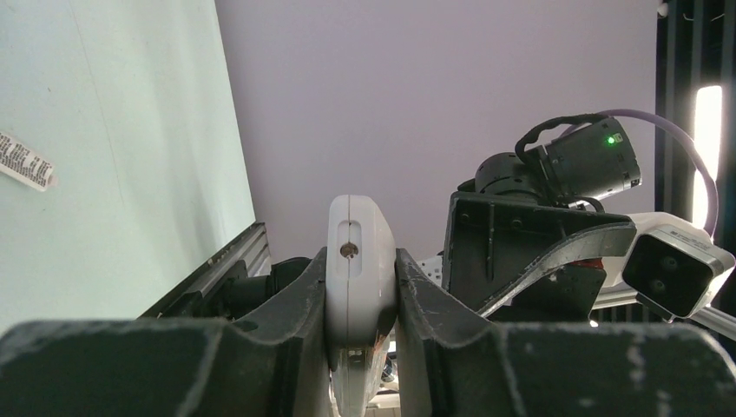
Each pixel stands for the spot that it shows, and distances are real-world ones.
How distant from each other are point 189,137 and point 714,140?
2.89m

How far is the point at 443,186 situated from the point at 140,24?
23.85 inches

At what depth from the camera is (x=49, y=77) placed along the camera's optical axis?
267mm

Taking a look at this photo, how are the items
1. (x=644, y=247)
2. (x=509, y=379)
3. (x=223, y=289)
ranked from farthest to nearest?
(x=223, y=289) > (x=644, y=247) > (x=509, y=379)

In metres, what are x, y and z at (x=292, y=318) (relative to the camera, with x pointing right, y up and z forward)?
(-0.017, -0.023, 0.080)

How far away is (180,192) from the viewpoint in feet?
1.48

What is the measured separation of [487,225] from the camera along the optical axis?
0.703 feet

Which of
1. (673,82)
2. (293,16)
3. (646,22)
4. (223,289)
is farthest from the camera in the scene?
(673,82)

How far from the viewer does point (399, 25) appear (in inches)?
30.08

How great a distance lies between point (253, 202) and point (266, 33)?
34.6 centimetres

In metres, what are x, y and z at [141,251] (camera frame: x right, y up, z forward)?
(-0.217, -0.040, 0.352)

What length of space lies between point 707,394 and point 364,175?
78.4 centimetres

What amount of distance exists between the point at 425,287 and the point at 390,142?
0.72 m

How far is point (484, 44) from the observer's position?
0.78 meters

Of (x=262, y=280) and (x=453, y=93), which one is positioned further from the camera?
(x=453, y=93)

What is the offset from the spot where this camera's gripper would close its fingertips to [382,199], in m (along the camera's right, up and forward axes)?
(0.027, 0.040, 0.670)

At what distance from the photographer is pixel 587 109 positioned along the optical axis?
0.82 metres

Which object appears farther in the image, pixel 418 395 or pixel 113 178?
pixel 113 178

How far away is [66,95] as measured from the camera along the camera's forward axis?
282 mm

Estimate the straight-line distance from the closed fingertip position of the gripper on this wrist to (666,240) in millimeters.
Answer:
200

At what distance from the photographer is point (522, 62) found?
791 mm

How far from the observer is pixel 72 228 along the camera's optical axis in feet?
0.88

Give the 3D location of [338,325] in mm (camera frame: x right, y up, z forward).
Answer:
(-9, -31, 98)

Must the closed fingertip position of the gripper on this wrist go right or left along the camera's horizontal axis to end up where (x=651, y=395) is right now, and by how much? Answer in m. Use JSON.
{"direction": "right", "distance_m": 0.024}

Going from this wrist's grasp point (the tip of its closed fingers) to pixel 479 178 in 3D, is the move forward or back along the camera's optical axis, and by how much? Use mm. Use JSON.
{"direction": "forward", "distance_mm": 165}

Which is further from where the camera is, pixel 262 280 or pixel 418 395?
pixel 262 280

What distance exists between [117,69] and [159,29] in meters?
0.13
